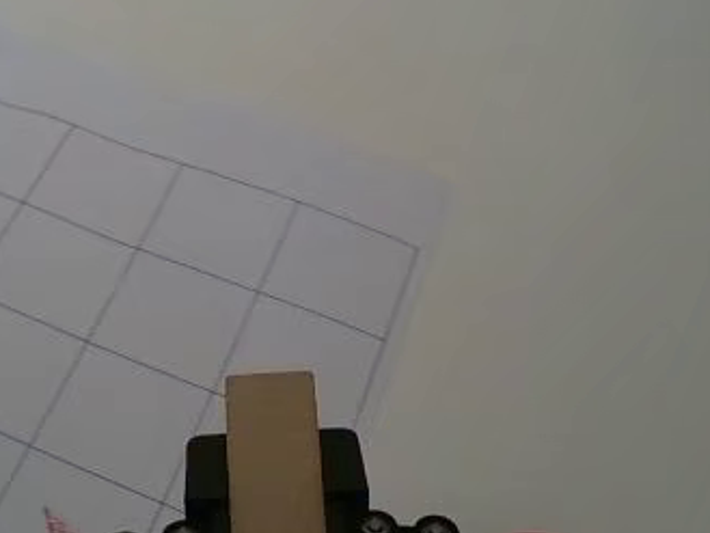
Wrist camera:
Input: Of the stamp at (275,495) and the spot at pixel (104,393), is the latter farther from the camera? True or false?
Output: true
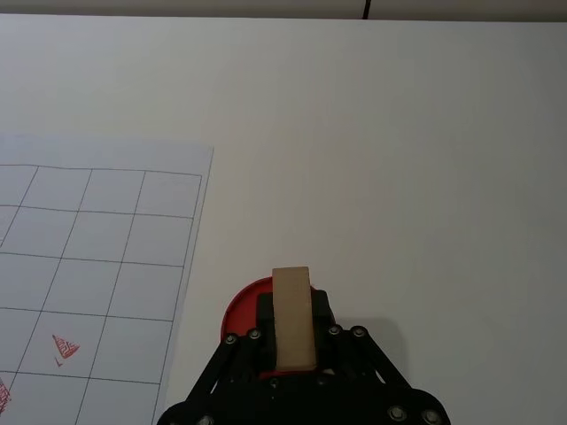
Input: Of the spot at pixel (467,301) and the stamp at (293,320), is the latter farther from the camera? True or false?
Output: false
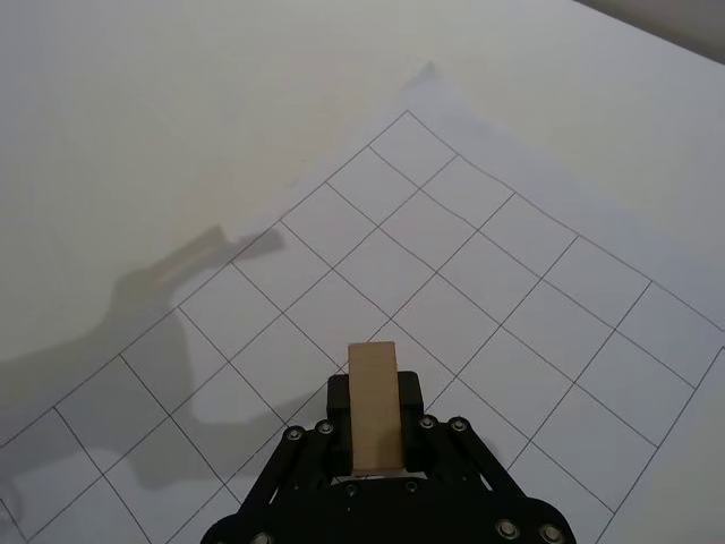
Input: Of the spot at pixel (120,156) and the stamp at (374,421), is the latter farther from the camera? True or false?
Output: false
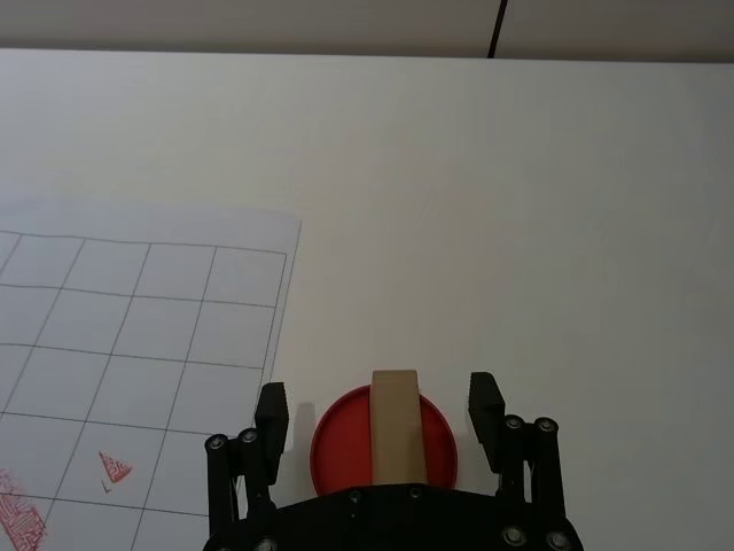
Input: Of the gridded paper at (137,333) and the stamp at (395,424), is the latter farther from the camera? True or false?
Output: false
